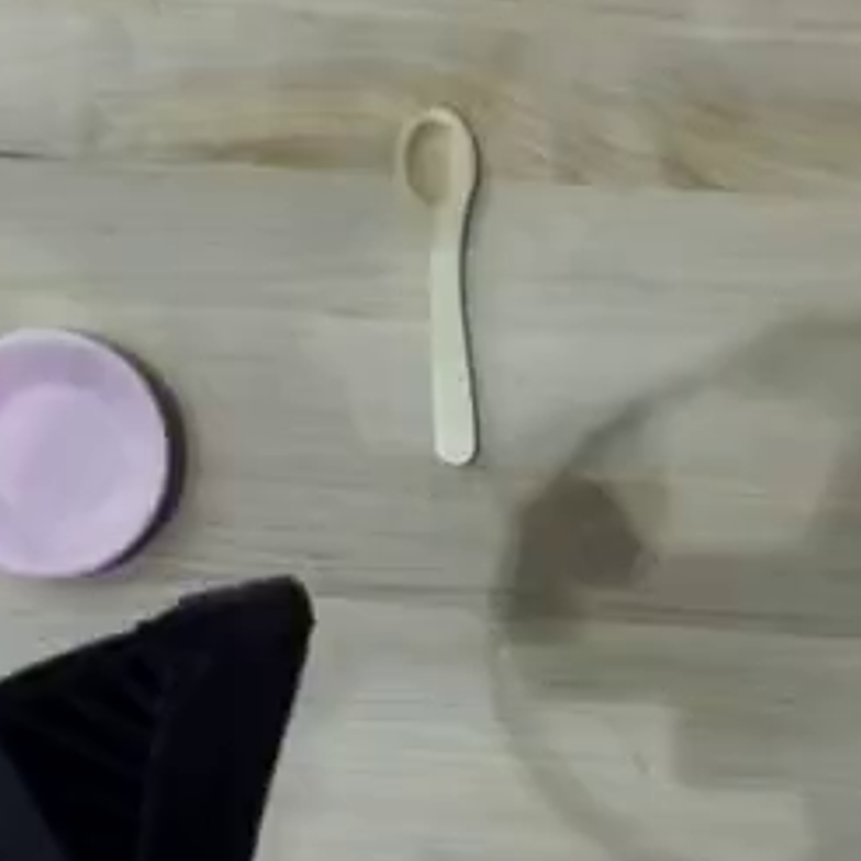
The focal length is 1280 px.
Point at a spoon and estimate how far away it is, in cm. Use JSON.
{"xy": [449, 197], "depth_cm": 40.1}
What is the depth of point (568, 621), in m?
0.409
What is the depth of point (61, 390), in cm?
41.0
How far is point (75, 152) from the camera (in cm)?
41.2
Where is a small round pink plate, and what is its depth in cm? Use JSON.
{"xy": [54, 442], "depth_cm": 41.2}
